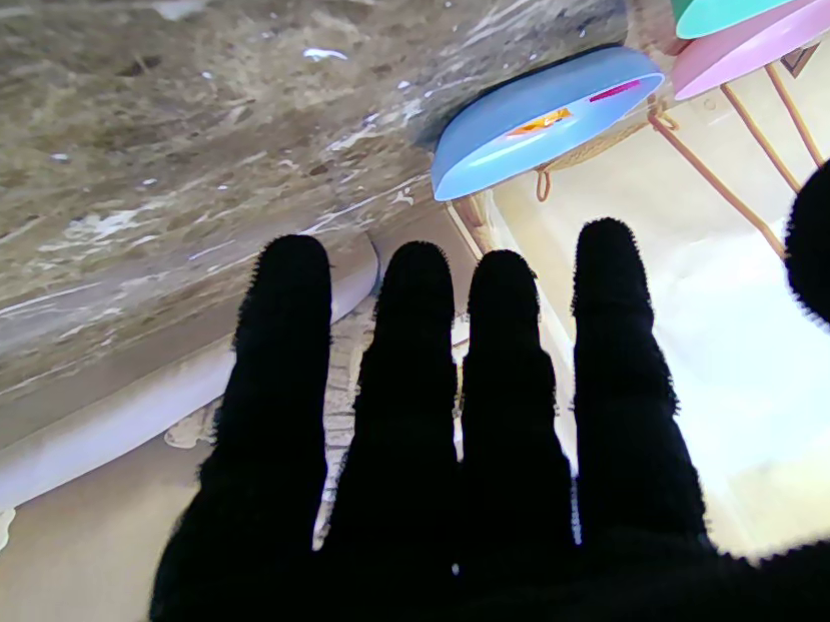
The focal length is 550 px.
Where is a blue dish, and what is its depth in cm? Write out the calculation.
Pixel: (557, 107)
Opposite edges: (432, 168), (654, 63)
Apparent size = sqrt((654 - 432)^2 + (168 - 63)^2) = 246 px
Real size ≈ 12.0 cm
Depth = focal length * real size / apparent size = 550 * 12.0 / 246 = 26.8 cm
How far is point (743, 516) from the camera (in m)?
0.58
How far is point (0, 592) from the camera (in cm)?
43.9
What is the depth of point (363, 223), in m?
0.43
